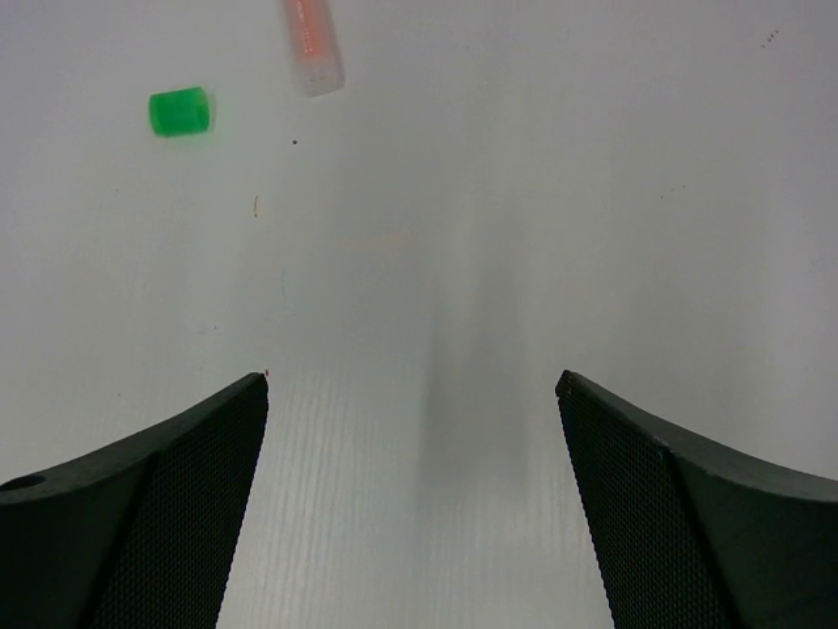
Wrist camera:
Q1. Would the bright green cap @ (178, 112) sit on the left once the photo is rotated through 180 degrees?
A1. No.

Q2. Nudge the bright green cap @ (178, 112) a little leftward in the picture: are the orange pen @ (309, 20) and the bright green cap @ (178, 112) then further apart or closer together?
A2. Further apart.

Q3. To get farther from the orange pen @ (309, 20), which way should the gripper slide sideways in the camera's view, left or right?
A3. Right.

